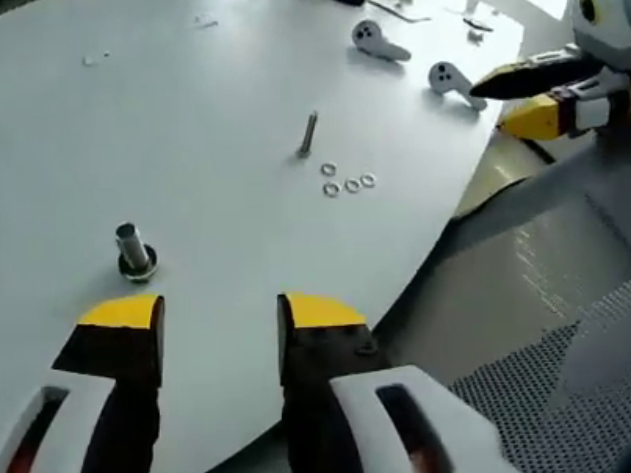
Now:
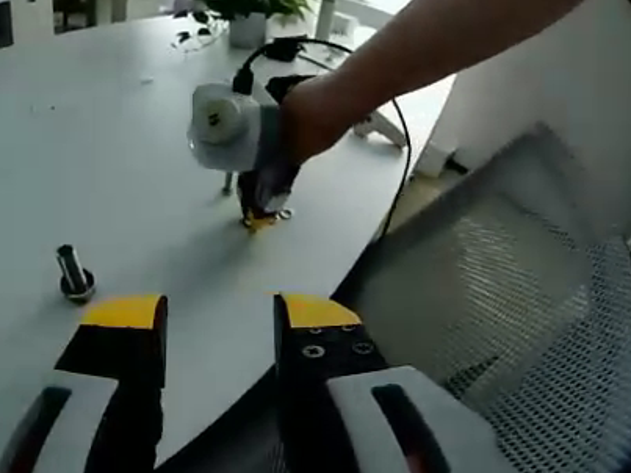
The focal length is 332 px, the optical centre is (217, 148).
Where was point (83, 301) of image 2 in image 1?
[142, 282]
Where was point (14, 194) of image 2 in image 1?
[66, 157]
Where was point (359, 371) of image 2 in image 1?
on the gripper
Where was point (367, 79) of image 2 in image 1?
moved
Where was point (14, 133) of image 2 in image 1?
[65, 87]
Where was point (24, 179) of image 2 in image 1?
[76, 138]
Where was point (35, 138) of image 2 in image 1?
[87, 91]
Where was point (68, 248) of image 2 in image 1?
[128, 227]
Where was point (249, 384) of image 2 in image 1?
hidden
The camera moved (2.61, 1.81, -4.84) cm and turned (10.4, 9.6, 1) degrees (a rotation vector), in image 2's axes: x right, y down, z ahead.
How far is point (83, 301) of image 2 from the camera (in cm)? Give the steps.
Same point in image 1: (142, 282)
Lens distortion: too large to triangulate
Depth by eye ≈ 28.5 cm
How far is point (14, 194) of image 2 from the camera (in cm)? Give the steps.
Same point in image 1: (66, 157)
Lens distortion: too large to triangulate
Depth by eye ≈ 39.4 cm
